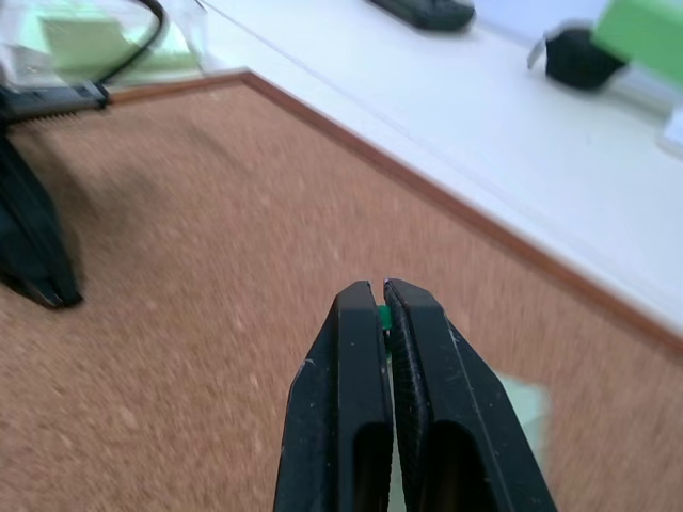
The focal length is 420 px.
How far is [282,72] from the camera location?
0.403m

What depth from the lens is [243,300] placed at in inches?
6.90

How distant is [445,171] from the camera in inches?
12.06

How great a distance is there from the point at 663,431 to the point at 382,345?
0.157 m

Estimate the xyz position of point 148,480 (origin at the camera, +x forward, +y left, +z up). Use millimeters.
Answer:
(122, 55, -65)

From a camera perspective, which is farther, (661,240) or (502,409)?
(661,240)

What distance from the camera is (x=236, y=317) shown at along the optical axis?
6.62 inches

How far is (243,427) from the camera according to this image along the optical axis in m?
0.137

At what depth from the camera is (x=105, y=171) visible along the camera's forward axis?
8.88 inches

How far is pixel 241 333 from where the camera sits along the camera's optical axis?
0.535ft

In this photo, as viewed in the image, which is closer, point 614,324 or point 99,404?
point 99,404

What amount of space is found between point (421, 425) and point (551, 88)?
0.531m

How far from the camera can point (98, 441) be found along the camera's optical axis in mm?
127

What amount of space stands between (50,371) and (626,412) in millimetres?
213

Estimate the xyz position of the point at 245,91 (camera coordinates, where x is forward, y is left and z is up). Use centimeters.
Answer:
(33.0, 7.1, 13.1)

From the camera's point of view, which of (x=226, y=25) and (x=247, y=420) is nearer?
(x=247, y=420)

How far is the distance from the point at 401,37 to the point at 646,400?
51.2 cm
